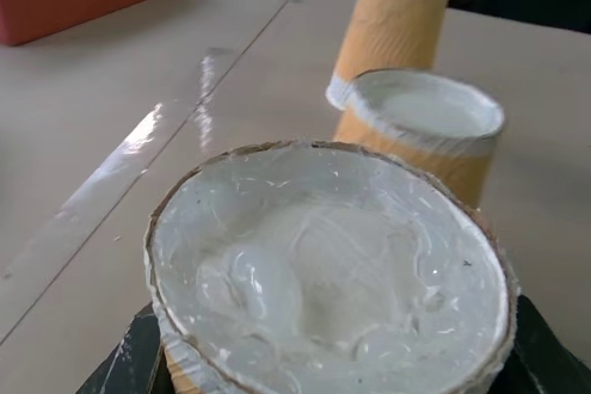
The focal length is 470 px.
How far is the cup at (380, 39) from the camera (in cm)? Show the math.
Actual span: about 5.7 cm
Opposite edges: (348, 29), (434, 58)
Apparent span = sqrt((434 - 348)^2 + (58 - 29)^2) = 91 px
Distance from the camera = focal length * actual span / apparent span = 470 * 5.7 / 91 = 29.4 cm
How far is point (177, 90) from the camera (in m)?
0.326
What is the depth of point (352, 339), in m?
0.063
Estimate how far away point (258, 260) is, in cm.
6.9
